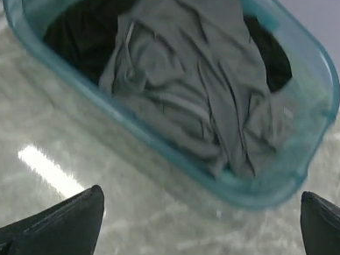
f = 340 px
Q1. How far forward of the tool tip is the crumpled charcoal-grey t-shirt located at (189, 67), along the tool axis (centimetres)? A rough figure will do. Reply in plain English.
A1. Something like 25 cm.

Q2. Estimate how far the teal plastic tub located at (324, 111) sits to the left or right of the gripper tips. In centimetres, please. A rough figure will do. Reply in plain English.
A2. 14 cm right, more or less.

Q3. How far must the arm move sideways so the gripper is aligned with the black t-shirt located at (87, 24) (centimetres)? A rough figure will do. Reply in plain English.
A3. Just about 15 cm left.

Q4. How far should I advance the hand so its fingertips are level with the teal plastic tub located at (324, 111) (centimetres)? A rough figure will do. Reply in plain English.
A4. Looks like 24 cm.

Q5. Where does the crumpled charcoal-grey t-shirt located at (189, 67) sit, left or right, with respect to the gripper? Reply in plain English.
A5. left

